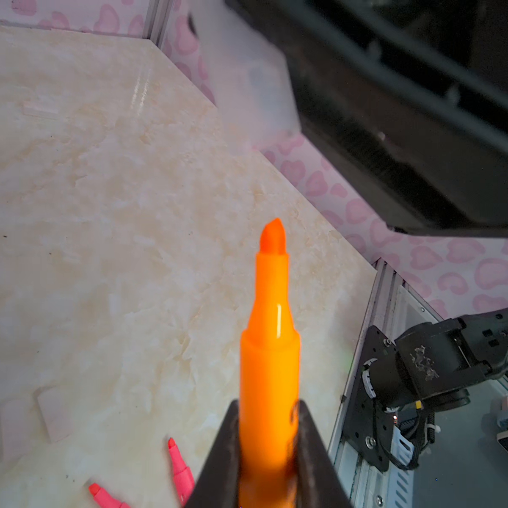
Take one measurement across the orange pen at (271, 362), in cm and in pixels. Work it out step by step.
True size ~ 1.4 cm
Endpoints: (240, 362), (299, 363)
Size in pixels = sqrt((299 - 240)**2 + (363 - 362)**2) = 59 px
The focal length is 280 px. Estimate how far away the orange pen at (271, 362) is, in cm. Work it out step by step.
Distance = focal length * true size / size in pixels = 280 * 1.4 / 59 = 6.6 cm
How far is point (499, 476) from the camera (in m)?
0.467
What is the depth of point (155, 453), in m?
0.246
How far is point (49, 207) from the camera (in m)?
0.312
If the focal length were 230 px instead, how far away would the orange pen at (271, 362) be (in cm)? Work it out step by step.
Distance = focal length * true size / size in pixels = 230 * 1.4 / 59 = 5.5 cm
